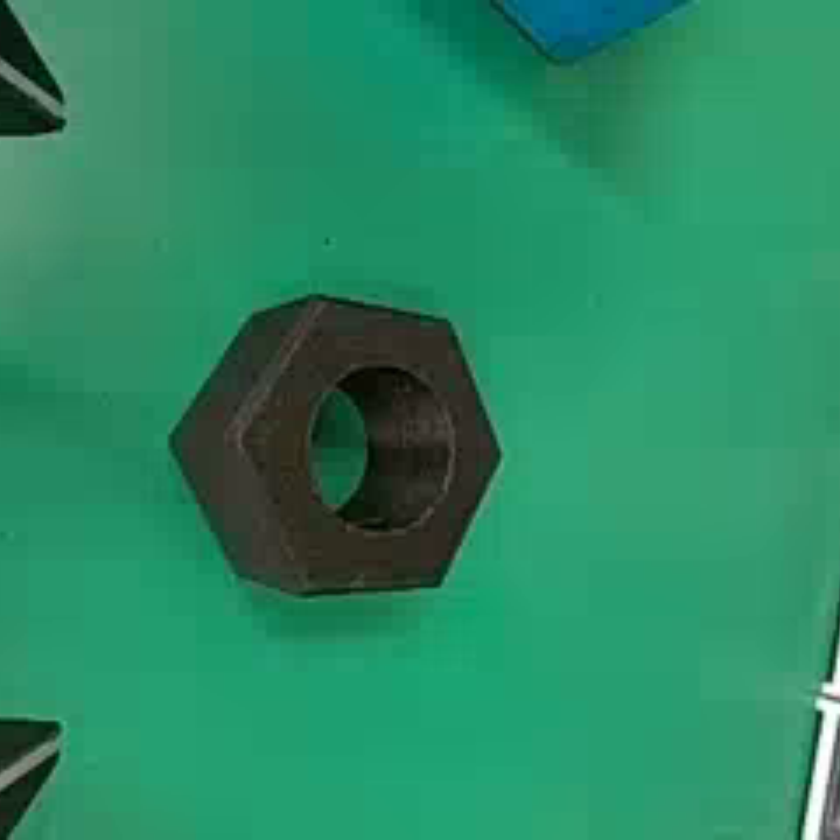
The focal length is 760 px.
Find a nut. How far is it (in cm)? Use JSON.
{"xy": [278, 474], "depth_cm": 20.2}
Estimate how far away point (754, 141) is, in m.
0.442
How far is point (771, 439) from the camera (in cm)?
45.3
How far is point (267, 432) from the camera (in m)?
0.200
